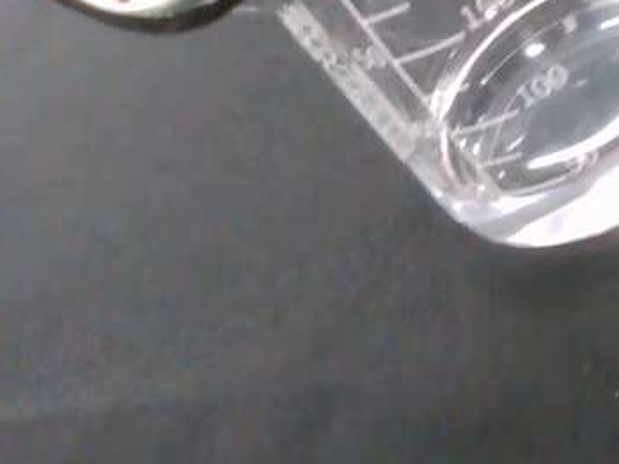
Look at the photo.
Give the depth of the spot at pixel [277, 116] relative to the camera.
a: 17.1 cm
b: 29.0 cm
b
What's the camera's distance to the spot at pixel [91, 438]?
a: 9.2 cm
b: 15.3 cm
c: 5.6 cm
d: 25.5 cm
d
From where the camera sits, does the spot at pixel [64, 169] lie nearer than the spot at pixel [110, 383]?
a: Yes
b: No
b
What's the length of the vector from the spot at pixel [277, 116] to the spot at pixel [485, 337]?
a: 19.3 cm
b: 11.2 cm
b
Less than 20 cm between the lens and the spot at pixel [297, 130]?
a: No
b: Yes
a
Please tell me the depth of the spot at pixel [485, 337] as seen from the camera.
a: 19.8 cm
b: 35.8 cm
a
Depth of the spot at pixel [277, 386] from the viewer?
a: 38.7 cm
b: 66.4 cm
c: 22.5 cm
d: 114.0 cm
c
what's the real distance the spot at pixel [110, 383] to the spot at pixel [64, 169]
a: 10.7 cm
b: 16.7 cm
a
